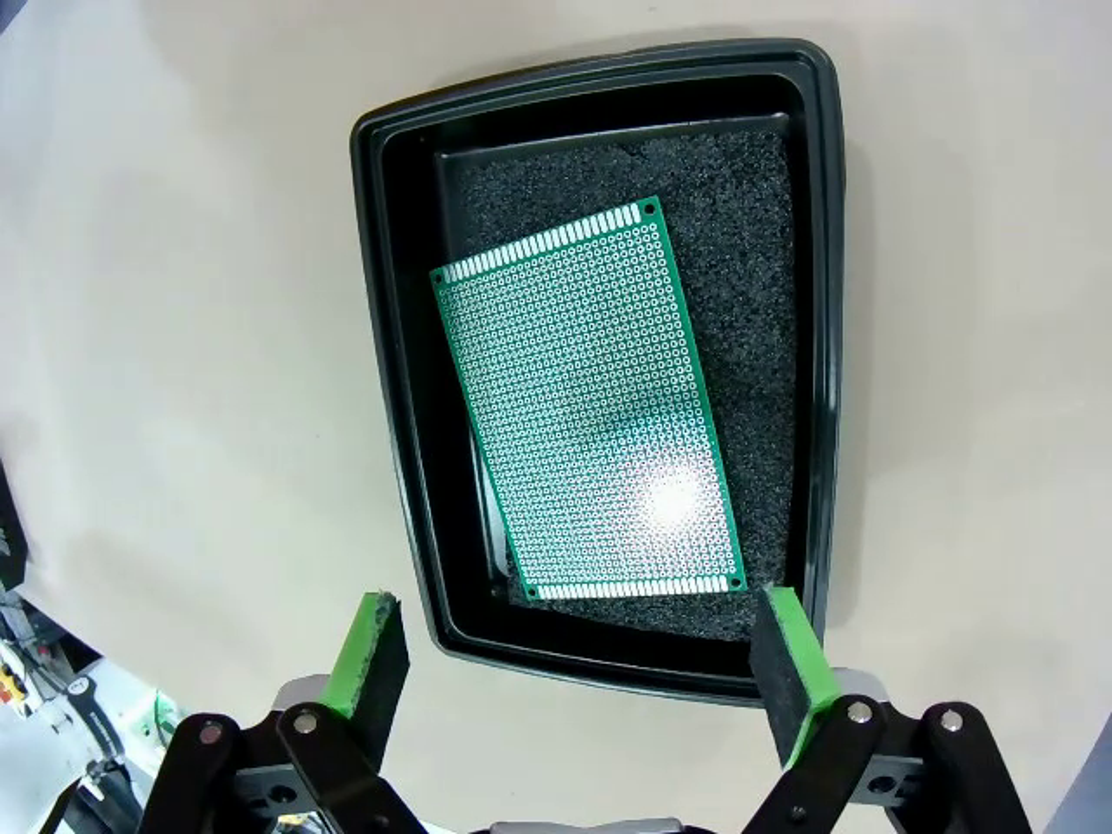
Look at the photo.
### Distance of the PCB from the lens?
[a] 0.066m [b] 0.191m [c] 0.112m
[b] 0.191m

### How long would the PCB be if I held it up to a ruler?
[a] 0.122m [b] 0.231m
[a] 0.122m

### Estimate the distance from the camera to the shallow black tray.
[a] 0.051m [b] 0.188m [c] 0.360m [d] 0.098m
[b] 0.188m

